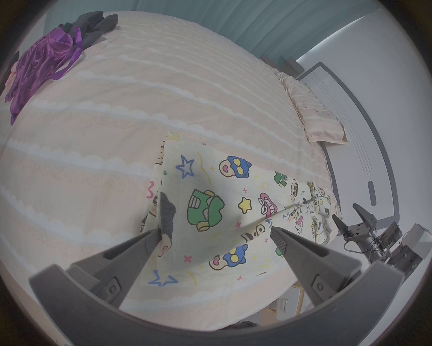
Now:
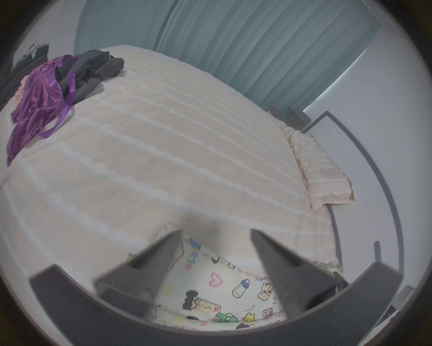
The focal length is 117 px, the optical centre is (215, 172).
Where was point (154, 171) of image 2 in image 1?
[178, 80]
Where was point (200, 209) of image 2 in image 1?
[221, 107]
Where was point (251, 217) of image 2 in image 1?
[261, 123]
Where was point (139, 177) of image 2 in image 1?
[167, 83]
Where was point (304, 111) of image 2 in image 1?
[297, 61]
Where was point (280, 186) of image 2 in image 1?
[279, 113]
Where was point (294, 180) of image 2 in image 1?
[291, 114]
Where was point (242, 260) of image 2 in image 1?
[261, 152]
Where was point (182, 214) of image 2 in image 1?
[209, 108]
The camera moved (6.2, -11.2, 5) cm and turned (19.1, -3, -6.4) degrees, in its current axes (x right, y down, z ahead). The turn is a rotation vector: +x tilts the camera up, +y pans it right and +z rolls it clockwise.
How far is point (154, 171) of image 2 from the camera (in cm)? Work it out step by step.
In image 1: (178, 80)
Lens distortion: too large to triangulate
Depth by eye ≈ 18.7 cm
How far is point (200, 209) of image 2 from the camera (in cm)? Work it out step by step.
In image 1: (221, 107)
Lens distortion: too large to triangulate
Depth by eye ≈ 19.4 cm
